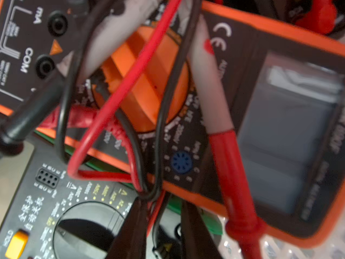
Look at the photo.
In this image, is the orange multimeter at (293,127) less than 30 millimetres from the tips of the fingers?
Answer:
no
Operator question: is the test leads at (231,163) to the gripper's left in this view?
Answer:
no
